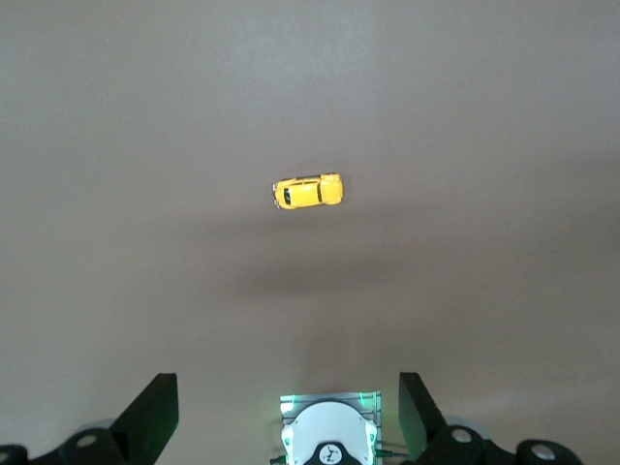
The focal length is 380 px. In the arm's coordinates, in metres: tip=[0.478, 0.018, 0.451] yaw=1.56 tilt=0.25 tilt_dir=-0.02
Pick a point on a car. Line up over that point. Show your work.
Car: at (320, 189)
Where the gripper would land: (305, 184)
Error right in the image ≈ 0.022 m
Error up in the image ≈ -0.008 m
Image right, in the arm's axes = (cos(yaw), sin(yaw)) = (cos(1.56), sin(1.56)) = (0.011, 1.000)
Image up, in the arm's axes = (-sin(yaw), cos(yaw)) = (-1.000, 0.011)
Move = error right × image right + error up × image up = 0.022 × (0.011, 1.000) + (-0.008) × (-1.000, 0.011) = (0.008, 0.022) m
Target = tip + move = (0.478, 0.018) + (0.008, 0.022) = (0.486, 0.040) m
Distance to move = √(0.008² + 0.022²) = 0.023 m
Lined up before the move (within 0.02 m)? 0.023 ≥ 0.02, so no
